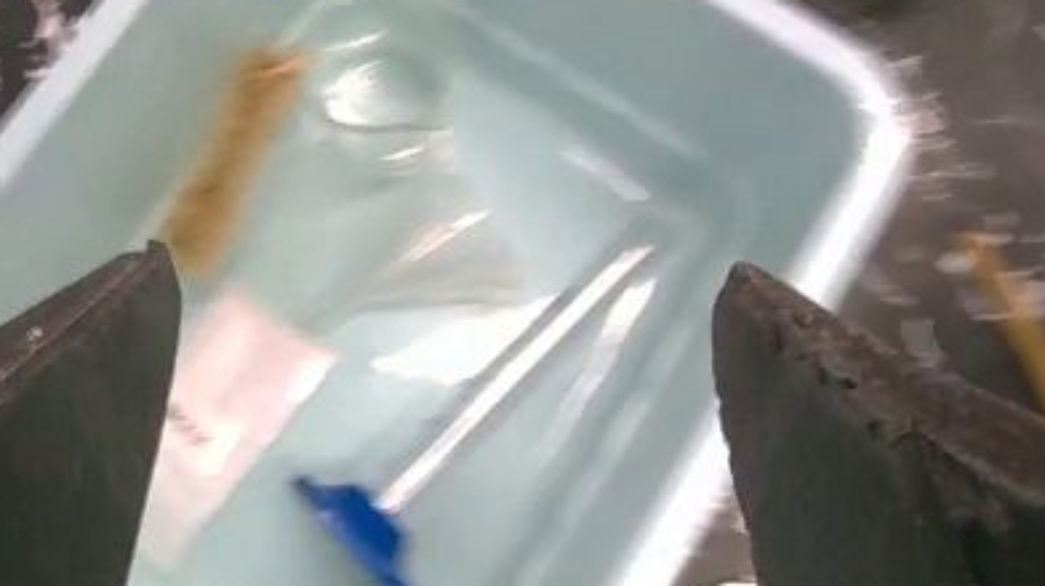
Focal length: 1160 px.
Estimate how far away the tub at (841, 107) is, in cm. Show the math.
Real size ≈ 21.3 cm
Edge pixels: (7, 119), (694, 542)
Size in pixels = √((694 - 7)² + (542 - 119)²) = 807 px
Depth = focal length · real size / size in pixels = 1160 · 21.3 / 807 = 30.6 cm
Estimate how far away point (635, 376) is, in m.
0.425
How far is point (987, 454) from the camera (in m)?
0.084
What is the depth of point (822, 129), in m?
0.336
